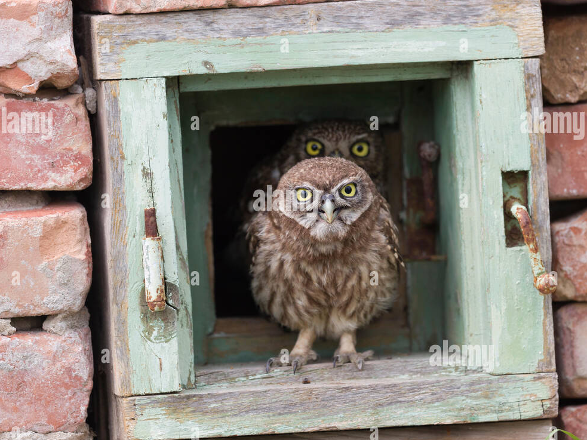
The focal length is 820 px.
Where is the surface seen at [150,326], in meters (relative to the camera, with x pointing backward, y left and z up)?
(-2.40, 0.42, -0.31)

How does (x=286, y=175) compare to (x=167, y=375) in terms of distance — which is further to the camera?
(x=286, y=175)

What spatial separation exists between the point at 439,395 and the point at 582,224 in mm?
723

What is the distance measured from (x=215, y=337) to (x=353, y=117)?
1153 mm

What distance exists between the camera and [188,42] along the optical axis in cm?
235

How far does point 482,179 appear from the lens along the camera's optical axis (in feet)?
8.05

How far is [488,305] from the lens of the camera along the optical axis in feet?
8.17

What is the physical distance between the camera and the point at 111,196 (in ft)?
7.77

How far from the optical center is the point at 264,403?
96.9 inches

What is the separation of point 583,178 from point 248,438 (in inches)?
53.2

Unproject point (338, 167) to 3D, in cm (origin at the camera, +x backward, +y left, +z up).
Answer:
(-302, -17, 19)

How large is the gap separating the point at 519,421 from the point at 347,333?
751 mm

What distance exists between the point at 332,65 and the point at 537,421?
1270 mm

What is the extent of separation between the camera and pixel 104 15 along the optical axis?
92.3 inches

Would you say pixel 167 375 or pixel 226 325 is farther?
pixel 226 325

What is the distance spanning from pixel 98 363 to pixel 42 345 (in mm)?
365

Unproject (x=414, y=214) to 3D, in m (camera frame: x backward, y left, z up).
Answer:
(-3.20, -0.47, 0.02)

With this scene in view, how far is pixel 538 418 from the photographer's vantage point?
8.28 ft

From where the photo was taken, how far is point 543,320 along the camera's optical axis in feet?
8.15

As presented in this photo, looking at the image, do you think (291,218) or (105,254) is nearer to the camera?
(105,254)

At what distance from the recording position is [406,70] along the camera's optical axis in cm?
255
